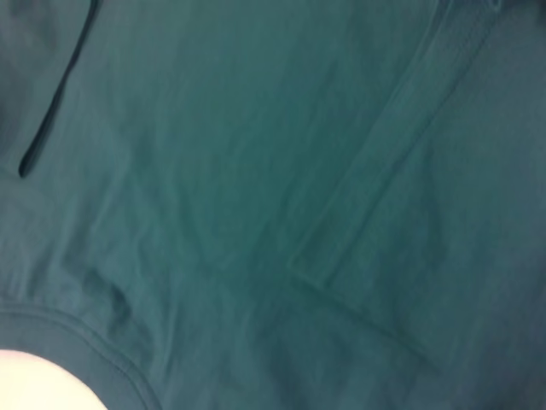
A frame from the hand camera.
What distance is there between the surface at 27,310 and the surface at 53,304? Reply in plain English.
The direct distance between the surface at 27,310 and the surface at 53,304 works out to 2.3 centimeters.

The surface at 53,304 closer than 70 centimeters to the lens? Answer yes or no.
Yes.

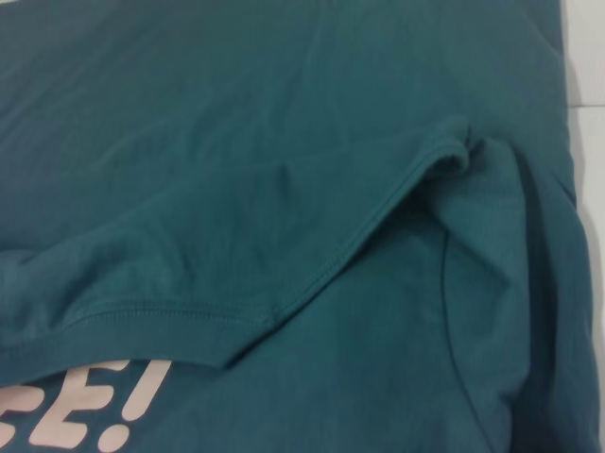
What distance is there between the surface at 548,132 and the surface at 354,126? Reply in plain English.
The direct distance between the surface at 548,132 and the surface at 354,126 works out to 10.5 centimeters.

The surface at 152,223 closer than 10 centimeters to the lens? Answer yes or no.
No.

